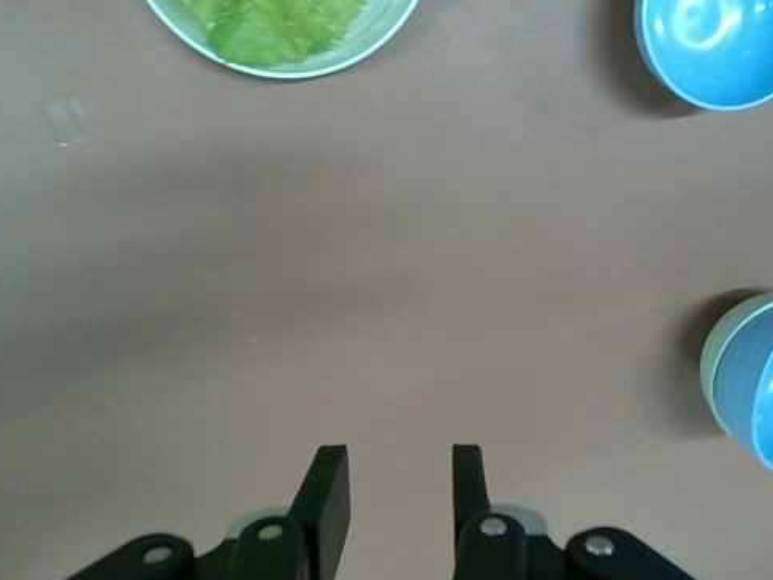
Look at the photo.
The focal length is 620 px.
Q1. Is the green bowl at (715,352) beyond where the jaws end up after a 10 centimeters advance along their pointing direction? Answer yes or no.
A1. yes

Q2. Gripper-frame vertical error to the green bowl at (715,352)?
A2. down by 48 millimeters

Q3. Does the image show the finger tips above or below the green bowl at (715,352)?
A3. below

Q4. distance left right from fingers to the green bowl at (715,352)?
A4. right by 228 millimeters

